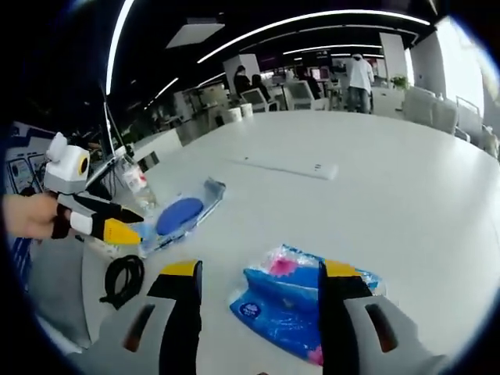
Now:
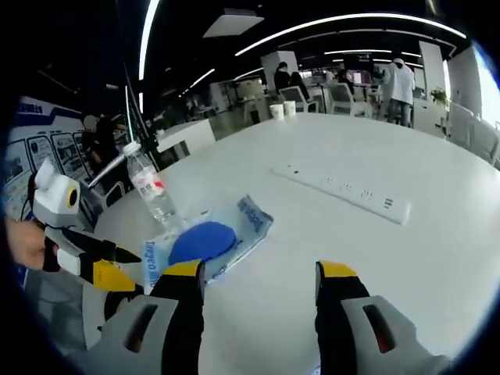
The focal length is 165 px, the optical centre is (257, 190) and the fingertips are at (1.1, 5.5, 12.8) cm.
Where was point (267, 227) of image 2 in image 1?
[222, 192]
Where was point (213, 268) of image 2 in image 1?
[188, 226]
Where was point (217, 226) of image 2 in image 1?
[189, 200]
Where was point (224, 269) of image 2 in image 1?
[196, 224]
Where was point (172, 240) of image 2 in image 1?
[156, 216]
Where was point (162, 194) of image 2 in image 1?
[145, 186]
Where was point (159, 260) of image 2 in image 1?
[148, 231]
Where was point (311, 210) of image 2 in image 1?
[256, 180]
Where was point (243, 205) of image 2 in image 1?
[206, 184]
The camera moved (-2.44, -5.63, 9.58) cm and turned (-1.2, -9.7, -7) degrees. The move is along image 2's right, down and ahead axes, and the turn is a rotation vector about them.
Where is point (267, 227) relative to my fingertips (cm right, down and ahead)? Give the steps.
Match in image 1: (222, 192)
Lens distortion: small
Without the rotation = (222, 192) rotated by (1.2, 9.7, 7) degrees = (251, 186)
Shift in y = 186 - 227 = -41 px
Pixels from centre = 186 - 190 = -4 px
Depth = (focal length * move down - pixels from centre * move ahead) / shift = (165 * (-5.63) - (-4) * 9.58) / (-41) = (-928.95 - (-38.32)) / (-41) = -890.63 / (-41) = 21.7 cm
Right of the camera = (x - centre x) * depth / focal length = (267 - 257) * 21.7 / 165 = 1.3 cm
Down from the camera = (y - centre y) * depth / focal length = (227 - 190) * 21.7 / 165 = 4.9 cm
Offset = (right, down, depth) - fingertips = (1.3, 4.9, 21.7) - (1.1, 5.5, 12.8) = (0.2, -0.6, 8.9) cm
Is that point where the fingertips would close? no
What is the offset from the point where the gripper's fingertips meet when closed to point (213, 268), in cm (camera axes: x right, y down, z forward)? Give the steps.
Match in image 1: (188, 226)
Lens distortion: too large to triangulate
Estimated depth ~ 18.8 cm
Right of the camera ~ -5.6 cm
Down from the camera ~ 9.9 cm
Offset = (right, down, depth) - fingertips = (-5.6, 9.9, 18.8) - (1.1, 5.5, 12.8) = (-6.7, 4.4, 6.0) cm
Is that point where the fingertips would close? no
